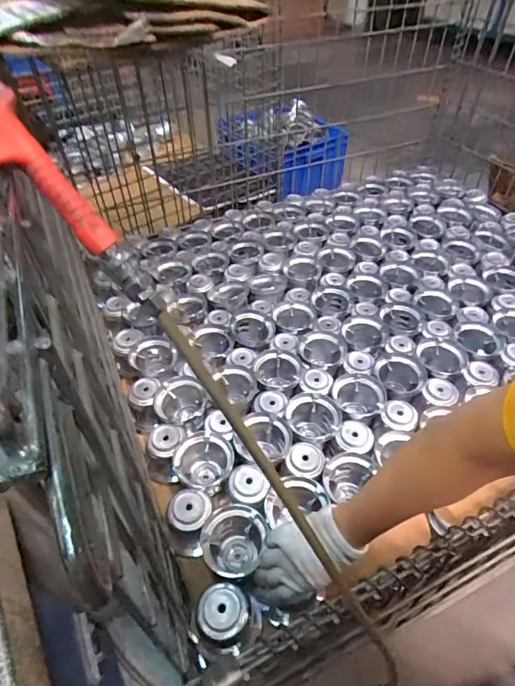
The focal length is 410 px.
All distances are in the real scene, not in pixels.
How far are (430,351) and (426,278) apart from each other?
218 mm

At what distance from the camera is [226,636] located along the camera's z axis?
0.486 meters

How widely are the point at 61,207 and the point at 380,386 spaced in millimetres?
607

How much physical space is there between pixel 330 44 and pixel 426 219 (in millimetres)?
536

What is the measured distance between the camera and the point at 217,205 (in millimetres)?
1430

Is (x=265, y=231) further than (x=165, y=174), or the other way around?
(x=165, y=174)

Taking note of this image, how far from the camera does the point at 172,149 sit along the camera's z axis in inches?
45.64

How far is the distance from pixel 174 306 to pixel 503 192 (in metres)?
0.948

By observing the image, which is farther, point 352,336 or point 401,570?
point 352,336

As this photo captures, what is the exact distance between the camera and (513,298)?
85.9 centimetres

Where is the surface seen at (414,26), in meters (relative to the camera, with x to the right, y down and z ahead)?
(0.374, -0.756, 0.988)

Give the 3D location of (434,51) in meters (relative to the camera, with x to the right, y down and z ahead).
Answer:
(0.451, -0.742, 1.055)

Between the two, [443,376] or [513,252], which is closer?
[443,376]

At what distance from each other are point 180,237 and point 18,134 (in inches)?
33.31

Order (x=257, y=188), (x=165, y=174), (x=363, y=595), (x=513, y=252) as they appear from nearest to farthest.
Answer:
1. (x=363, y=595)
2. (x=513, y=252)
3. (x=165, y=174)
4. (x=257, y=188)

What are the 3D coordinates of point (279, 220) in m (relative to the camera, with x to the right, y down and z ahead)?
(0.059, -0.324, 1.099)

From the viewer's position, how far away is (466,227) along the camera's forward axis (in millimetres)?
1043

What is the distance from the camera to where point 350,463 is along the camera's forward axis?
2.134 feet

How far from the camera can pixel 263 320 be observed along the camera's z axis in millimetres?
847

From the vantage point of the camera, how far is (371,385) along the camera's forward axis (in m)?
0.744

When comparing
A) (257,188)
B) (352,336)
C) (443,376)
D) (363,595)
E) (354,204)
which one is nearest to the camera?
(363,595)

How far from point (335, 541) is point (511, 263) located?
2.602 ft

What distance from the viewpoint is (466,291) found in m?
0.900
